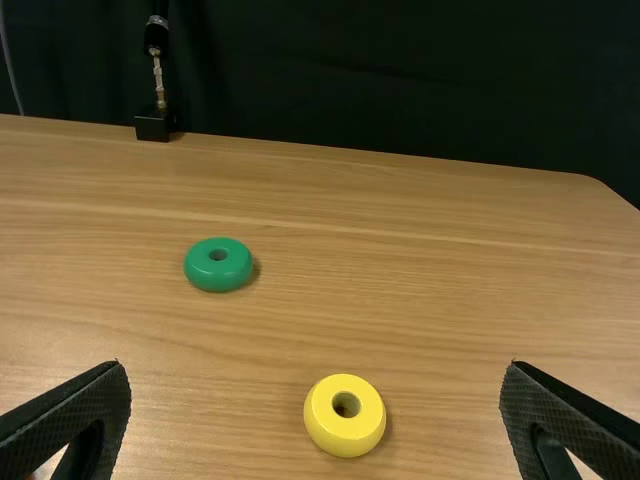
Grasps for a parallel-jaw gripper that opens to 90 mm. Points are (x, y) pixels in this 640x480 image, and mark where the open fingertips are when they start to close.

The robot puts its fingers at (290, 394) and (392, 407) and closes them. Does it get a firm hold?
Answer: Yes

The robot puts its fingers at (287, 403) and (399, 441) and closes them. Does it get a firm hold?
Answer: Yes

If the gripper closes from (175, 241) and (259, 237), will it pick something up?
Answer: No

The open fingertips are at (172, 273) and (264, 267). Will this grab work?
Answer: Yes

